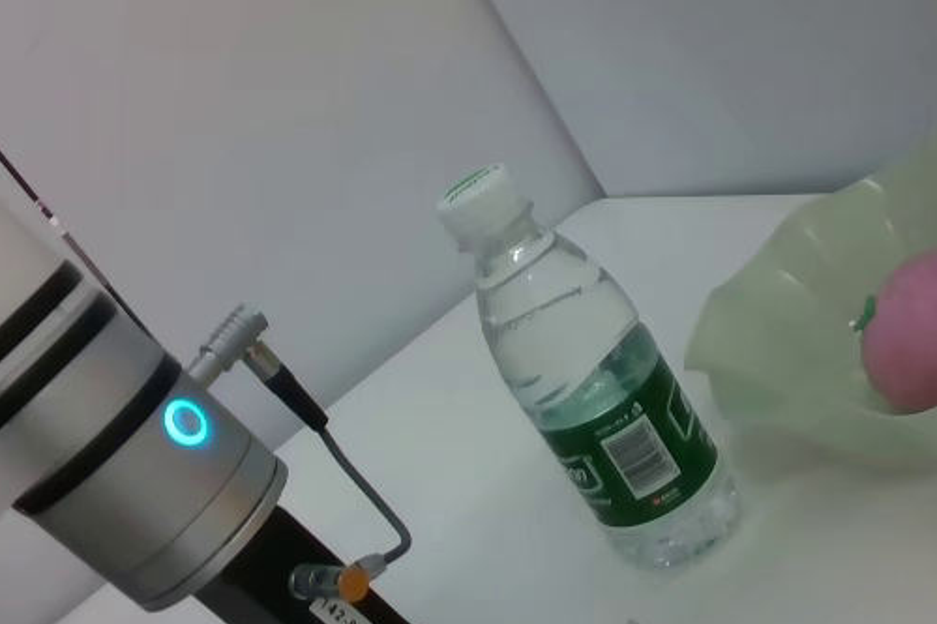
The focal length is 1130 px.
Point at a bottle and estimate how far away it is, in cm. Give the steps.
Position in the image: (585, 371)
Opposite edges: (471, 174), (693, 557)
Size in pixels = √((693 - 471)² + (557 - 174)²) = 443 px
True size ≈ 17.8 cm
Distance from the camera = focal length × true size / size in pixels = 1130 × 17.8 / 443 = 45.4 cm
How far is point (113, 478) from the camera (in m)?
0.298
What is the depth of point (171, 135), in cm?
81.4
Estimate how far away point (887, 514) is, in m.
0.431
